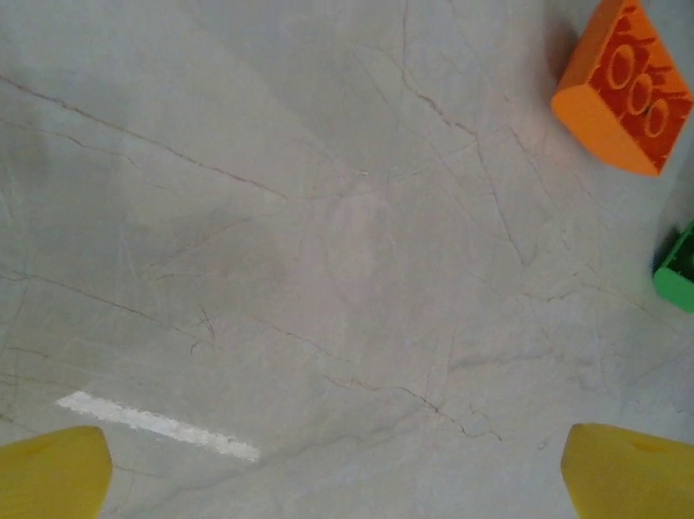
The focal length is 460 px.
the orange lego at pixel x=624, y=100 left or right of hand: right
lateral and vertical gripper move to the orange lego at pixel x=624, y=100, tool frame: right by 98mm, up by 60mm
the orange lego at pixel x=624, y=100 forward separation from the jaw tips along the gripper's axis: 95mm
